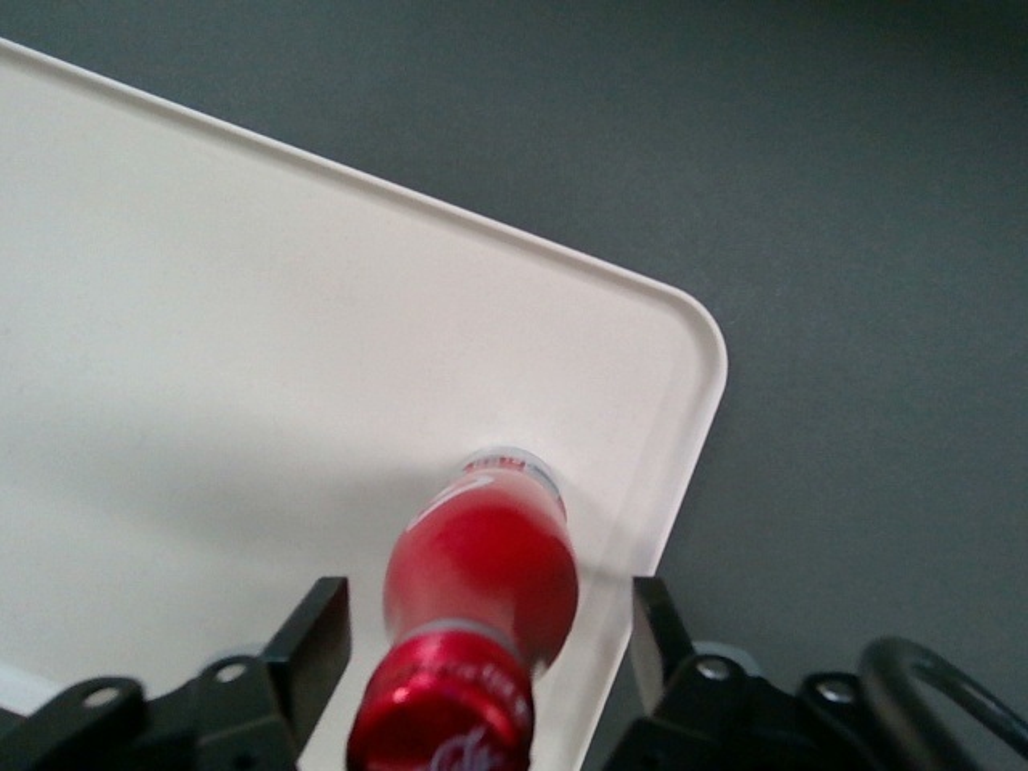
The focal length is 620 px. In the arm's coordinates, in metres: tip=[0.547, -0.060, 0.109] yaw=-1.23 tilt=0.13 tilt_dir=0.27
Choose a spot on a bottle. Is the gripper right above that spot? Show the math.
Bottle: pixel (482, 587)
Where the gripper would land: (482, 598)
Error right in the picture ≈ 0.000 m
Error up in the picture ≈ 0.007 m
Picture right, in the arm's axes = (cos(yaw), sin(yaw)) = (cos(-1.23), sin(-1.23)) = (0.334, -0.942)
Picture up, in the arm's axes = (-sin(yaw), cos(yaw)) = (0.942, 0.334)
Move = error right × picture right + error up × picture up = 0.000 × (0.334, -0.942) + 0.007 × (0.942, 0.334) = (0.007, 0.002) m
Target = tip + move = (0.547, -0.060) + (0.007, 0.002) = (0.554, -0.058) m
Distance to move = √(0.007² + 0.002²) = 0.007 m
Lined up (within 0.02 m)? 0.007 < 0.02, so yes
